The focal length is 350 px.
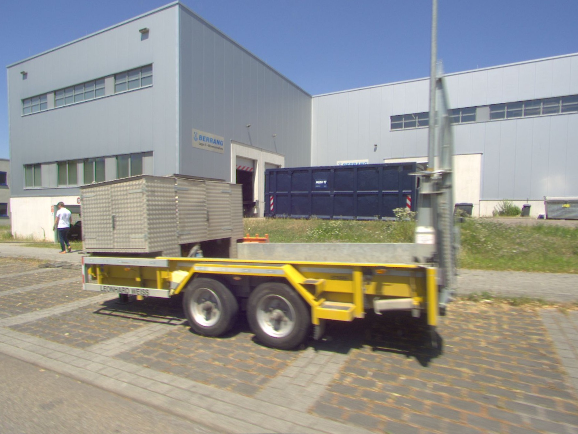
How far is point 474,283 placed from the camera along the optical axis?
663cm

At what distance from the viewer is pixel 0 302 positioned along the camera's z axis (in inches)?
250

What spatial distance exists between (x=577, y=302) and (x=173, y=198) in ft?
19.7

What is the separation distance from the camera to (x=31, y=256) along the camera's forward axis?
11838mm

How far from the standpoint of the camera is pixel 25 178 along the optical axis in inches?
1037

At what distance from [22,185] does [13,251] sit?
16.5 m

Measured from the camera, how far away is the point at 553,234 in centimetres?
1048

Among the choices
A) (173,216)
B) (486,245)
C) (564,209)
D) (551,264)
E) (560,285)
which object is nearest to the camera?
(173,216)

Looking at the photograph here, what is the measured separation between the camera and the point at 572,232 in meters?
11.0

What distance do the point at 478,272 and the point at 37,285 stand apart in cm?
974

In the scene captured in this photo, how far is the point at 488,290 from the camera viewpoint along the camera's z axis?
611cm

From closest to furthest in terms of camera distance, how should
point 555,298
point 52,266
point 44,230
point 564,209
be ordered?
point 555,298 → point 52,266 → point 564,209 → point 44,230

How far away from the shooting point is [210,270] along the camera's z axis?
4.27 meters

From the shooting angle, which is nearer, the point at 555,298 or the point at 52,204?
the point at 555,298

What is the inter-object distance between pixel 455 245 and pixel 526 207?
28457 mm

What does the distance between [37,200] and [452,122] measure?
98.7 ft

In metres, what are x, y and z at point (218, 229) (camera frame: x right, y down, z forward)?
(-1.27, 0.22, 6.22)

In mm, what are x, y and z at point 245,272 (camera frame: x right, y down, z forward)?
(-514, 624, 4073)

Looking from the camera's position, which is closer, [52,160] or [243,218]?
[243,218]

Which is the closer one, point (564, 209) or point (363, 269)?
point (363, 269)

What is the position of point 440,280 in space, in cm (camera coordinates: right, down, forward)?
(136, 55, 328)

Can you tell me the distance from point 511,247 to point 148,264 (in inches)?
360

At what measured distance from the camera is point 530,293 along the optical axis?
5.91 metres
